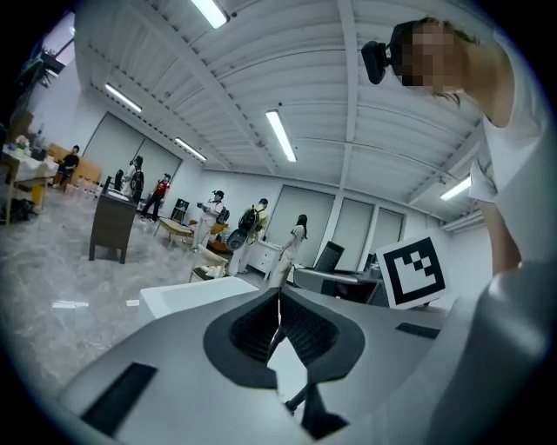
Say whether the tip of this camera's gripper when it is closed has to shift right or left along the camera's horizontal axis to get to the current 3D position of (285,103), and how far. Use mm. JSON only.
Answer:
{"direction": "right", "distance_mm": 108}

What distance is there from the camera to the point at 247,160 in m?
3.934

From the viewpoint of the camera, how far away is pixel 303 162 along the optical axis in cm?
312.1

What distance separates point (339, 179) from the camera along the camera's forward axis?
3162 millimetres

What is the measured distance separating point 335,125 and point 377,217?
8.028 feet

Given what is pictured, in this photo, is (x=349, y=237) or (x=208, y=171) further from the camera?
(x=208, y=171)

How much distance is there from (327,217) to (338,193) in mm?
736

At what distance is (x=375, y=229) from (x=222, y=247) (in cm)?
403.7

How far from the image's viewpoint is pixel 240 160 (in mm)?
4093

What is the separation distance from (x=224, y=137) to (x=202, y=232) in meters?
2.551

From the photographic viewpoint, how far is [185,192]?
4.591 metres

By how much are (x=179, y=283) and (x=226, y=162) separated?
4.209 m

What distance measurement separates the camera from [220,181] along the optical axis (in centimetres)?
475.9

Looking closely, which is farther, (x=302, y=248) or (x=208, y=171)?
(x=208, y=171)

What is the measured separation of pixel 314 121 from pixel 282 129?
0.566 metres

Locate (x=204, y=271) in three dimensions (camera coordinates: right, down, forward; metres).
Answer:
(-0.748, 0.474, 1.186)

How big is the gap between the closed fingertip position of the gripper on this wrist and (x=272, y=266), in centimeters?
300.0

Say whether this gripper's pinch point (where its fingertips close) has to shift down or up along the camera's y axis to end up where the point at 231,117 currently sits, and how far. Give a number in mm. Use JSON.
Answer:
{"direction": "up", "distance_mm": 2002}

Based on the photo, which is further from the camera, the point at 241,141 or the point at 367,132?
the point at 241,141

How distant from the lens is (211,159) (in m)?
4.318

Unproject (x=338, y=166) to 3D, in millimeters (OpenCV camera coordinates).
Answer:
(1362, -1334, 2714)

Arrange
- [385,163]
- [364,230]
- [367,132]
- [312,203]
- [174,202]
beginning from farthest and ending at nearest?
[174,202]
[312,203]
[364,230]
[385,163]
[367,132]

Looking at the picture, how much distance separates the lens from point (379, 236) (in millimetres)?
2808

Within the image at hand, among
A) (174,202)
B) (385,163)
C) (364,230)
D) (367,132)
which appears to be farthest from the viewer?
(174,202)

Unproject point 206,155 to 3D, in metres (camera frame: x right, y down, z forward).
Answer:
(-2.555, -2.491, 4.046)

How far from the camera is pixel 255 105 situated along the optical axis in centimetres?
178.4

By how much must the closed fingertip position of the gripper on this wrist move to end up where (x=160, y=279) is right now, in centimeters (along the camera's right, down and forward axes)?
(-151.1, 64.8, 116.8)
